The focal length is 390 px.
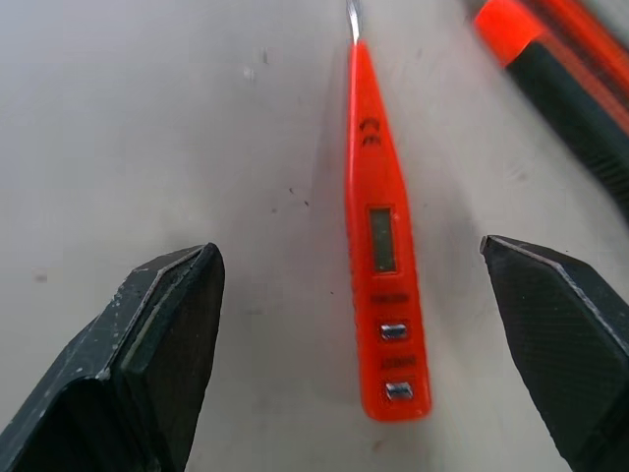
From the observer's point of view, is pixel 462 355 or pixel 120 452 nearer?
pixel 120 452

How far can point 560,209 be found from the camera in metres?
0.111

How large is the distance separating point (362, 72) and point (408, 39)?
2.0 cm

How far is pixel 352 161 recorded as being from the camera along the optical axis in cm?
10.5

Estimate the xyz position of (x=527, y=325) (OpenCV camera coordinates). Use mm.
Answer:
(45, 19, 81)

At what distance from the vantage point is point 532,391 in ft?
0.257

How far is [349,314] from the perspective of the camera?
0.335 feet

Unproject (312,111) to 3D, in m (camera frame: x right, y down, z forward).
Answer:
(0.000, -0.035, 0.110)

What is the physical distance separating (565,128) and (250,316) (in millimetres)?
107

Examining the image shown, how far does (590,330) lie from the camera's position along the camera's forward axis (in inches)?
2.47

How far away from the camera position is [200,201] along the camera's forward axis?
0.345ft

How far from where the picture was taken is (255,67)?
4.35 inches

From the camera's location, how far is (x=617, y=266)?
110 mm

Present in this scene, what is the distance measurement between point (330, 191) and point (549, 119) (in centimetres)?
7.1

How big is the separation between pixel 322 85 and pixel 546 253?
0.073 meters

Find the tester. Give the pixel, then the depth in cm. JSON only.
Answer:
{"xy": [377, 245], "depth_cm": 10.0}

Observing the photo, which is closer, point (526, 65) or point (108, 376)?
point (108, 376)
